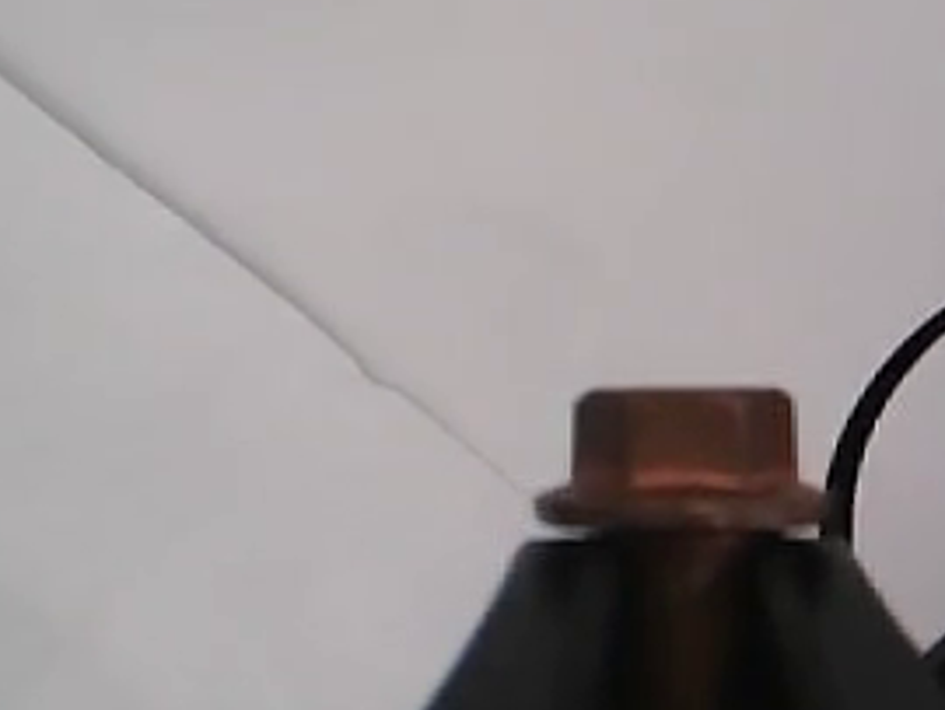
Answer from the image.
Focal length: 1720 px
Estimate the actual length of the held bolt. Reply in plain English.
The estimate for the length of the held bolt is 15 mm.
